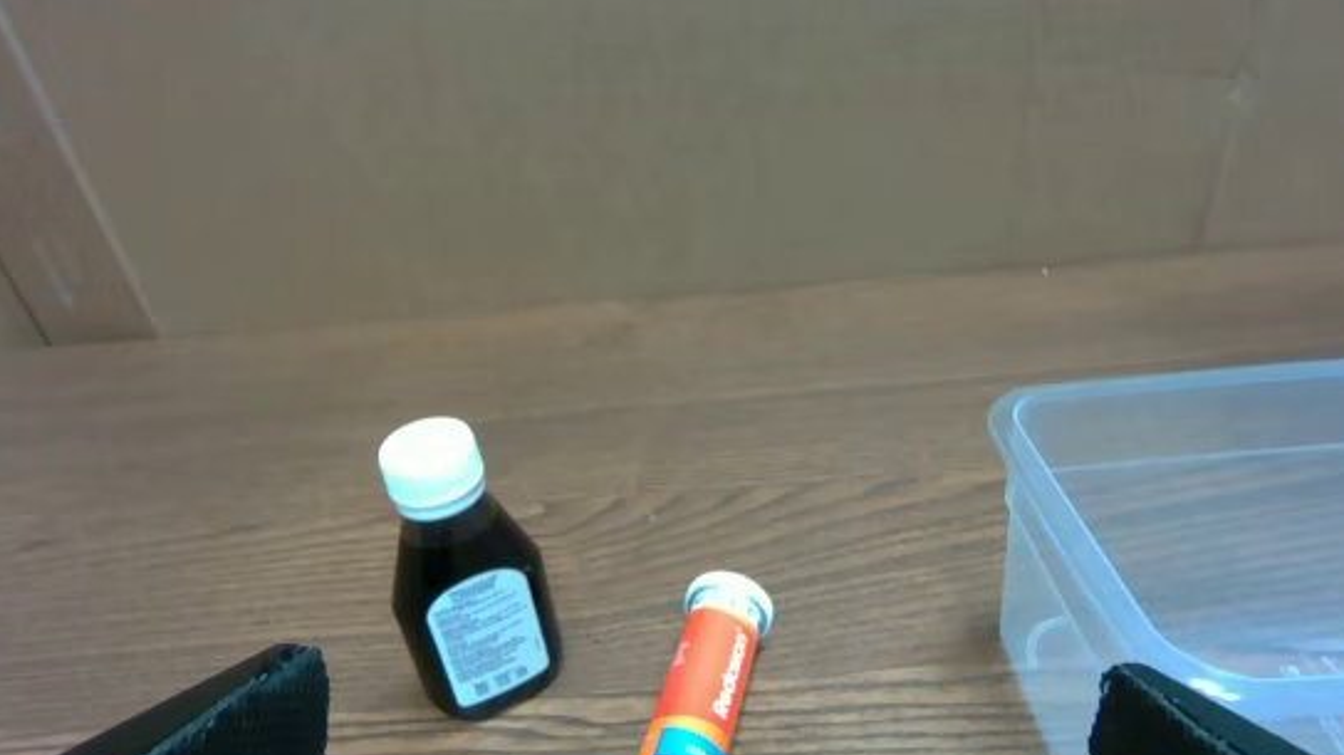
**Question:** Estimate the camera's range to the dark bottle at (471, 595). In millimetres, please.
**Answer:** 267mm

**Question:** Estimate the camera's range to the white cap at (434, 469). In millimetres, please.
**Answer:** 251mm

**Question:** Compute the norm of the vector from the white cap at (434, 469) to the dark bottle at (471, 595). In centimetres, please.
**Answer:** 4.6cm

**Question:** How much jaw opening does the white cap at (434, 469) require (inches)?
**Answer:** 1.1in

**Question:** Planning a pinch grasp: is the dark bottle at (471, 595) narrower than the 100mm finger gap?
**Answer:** yes

